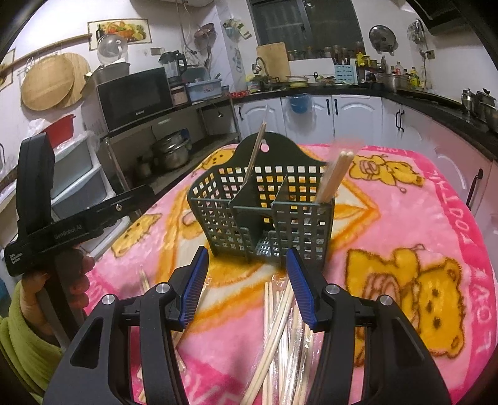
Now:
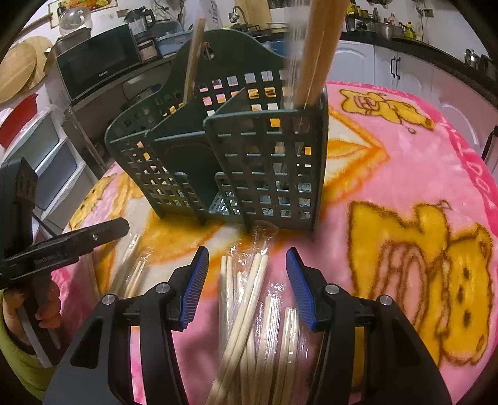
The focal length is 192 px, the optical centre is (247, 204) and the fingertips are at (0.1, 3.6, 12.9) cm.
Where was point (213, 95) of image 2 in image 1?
[264, 176]
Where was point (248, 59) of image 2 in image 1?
[291, 156]
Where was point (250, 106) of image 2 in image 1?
[288, 187]
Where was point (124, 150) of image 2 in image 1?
[201, 206]
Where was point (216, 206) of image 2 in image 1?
[261, 250]
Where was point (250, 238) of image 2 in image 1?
[284, 271]
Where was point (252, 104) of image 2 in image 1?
[289, 186]
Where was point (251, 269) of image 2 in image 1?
[286, 290]
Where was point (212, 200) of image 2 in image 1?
[258, 246]
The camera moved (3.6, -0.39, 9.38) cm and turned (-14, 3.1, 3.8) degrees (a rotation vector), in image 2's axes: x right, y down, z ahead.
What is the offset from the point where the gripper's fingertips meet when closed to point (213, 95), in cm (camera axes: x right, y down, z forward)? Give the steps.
In image 1: (264, 176)
Lens distortion: too large to triangulate
Depth by eye ≈ 15.0 cm
Right of the camera ≈ -3.0 cm
Down from the camera ≈ -9.8 cm
From the fingertips = (right, down, depth) − fingertips = (-3.0, -9.8, 15.0) − (0.1, 3.6, 12.9) = (-3.1, -13.4, 2.1) cm
Between the fingers? no
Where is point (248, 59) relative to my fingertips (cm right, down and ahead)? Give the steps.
In image 1: (291, 156)
Lens distortion: too large to triangulate
Depth by eye ≈ 11.8 cm
Right of the camera ≈ 0.1 cm
Down from the camera ≈ -11.4 cm
From the fingertips = (right, down, depth) − fingertips = (0.1, -11.4, 11.8) − (0.1, 3.6, 12.9) = (0.0, -15.0, -1.1) cm
Between the fingers? no
